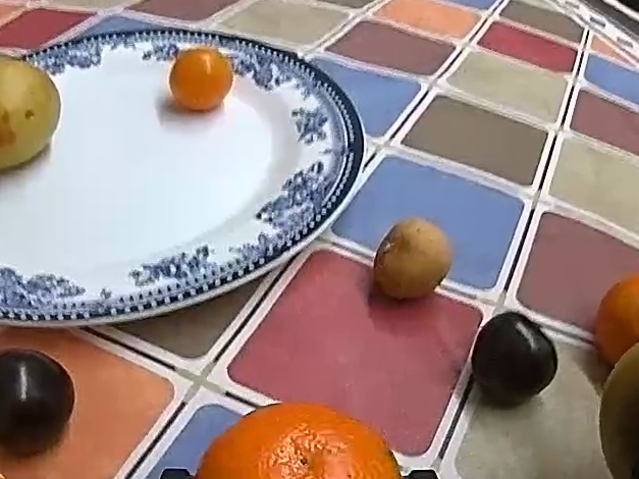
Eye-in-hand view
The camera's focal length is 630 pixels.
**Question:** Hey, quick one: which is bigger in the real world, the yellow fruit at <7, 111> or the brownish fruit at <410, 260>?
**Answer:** the yellow fruit

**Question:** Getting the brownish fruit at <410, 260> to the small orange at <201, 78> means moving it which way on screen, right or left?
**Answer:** left

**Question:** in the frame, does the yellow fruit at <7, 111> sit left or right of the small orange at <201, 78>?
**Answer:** left

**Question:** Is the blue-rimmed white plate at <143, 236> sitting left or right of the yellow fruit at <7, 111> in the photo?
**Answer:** right

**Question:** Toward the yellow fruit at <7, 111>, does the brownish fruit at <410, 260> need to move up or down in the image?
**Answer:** up

